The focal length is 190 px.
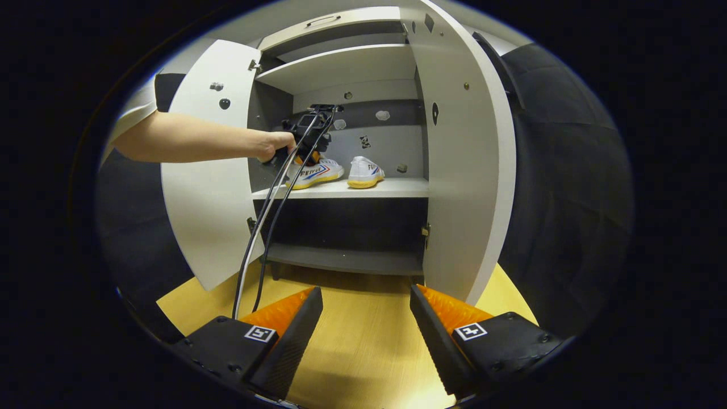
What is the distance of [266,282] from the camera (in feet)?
1.616

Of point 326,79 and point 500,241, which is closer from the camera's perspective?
point 500,241

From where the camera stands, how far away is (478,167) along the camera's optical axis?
0.122 meters

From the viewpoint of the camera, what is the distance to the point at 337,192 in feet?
1.255

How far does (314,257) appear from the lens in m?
0.456

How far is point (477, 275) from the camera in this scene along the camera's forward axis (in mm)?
114

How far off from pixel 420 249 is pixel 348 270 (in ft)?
0.663

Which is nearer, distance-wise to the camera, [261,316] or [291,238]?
[261,316]

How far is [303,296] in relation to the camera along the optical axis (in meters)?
0.122

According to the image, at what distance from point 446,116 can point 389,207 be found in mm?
485

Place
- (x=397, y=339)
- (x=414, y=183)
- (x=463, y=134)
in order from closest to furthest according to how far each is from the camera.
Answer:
(x=463, y=134) → (x=397, y=339) → (x=414, y=183)

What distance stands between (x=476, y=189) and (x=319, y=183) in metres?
0.447

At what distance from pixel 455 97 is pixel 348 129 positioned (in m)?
0.520

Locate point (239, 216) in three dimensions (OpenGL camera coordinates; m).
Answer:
(-0.321, -0.022, -0.387)

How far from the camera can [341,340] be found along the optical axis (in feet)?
0.974

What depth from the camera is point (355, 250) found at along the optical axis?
491 millimetres

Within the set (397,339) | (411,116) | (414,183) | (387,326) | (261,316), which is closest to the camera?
(261,316)

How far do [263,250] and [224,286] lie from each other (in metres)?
0.252

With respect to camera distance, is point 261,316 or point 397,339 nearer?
point 261,316

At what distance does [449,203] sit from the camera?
0.209 m

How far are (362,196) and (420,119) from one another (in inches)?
15.58

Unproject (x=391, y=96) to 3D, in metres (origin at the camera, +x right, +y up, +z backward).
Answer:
(0.097, 0.457, -0.523)

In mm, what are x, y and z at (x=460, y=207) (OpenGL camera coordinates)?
(99, 2, -169)
